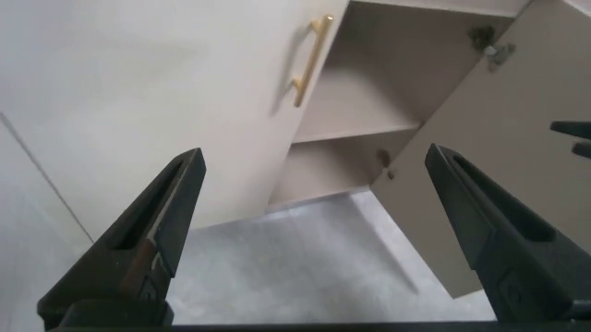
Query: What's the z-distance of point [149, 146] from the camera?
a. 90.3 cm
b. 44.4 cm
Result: b
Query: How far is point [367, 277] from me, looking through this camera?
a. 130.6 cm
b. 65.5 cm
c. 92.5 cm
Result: c
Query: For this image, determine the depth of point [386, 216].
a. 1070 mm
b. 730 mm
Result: a
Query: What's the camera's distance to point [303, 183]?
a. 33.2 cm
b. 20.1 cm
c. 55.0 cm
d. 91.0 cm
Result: d
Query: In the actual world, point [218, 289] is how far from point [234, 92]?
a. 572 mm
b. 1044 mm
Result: a
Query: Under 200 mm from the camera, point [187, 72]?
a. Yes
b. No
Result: b
